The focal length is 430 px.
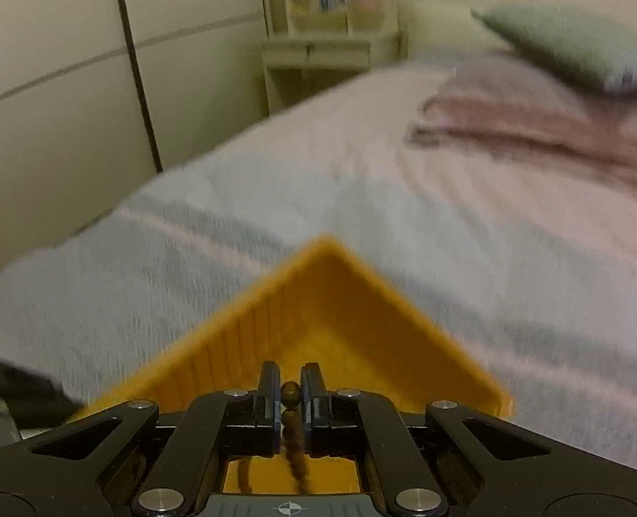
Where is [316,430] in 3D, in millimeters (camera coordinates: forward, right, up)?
(88, 0, -36)

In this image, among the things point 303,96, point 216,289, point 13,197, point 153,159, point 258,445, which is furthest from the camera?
point 303,96

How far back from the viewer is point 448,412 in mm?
84

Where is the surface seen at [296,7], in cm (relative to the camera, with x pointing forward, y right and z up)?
(196.2, -9.3, 126.9)

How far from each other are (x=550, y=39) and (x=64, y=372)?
3.149 ft

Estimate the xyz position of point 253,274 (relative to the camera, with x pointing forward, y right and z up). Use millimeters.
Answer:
(527, -78, -20)

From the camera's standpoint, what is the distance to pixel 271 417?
91mm

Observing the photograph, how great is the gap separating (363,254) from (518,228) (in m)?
0.231

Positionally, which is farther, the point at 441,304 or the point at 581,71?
the point at 581,71

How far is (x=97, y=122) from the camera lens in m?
1.487

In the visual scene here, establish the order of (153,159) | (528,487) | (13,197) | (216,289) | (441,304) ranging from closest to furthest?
(528,487), (441,304), (216,289), (13,197), (153,159)

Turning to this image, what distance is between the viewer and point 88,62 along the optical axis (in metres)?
1.368

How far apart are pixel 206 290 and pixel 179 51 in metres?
1.590

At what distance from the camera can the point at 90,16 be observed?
1.301 metres

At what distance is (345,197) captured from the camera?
66.1cm

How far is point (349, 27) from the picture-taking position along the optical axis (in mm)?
1850

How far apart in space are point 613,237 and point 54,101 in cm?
167.0

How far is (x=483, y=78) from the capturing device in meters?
0.780

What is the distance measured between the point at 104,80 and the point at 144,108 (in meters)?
0.234

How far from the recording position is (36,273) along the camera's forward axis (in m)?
0.547

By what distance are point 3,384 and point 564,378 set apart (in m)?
0.427

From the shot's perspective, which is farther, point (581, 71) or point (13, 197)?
point (13, 197)
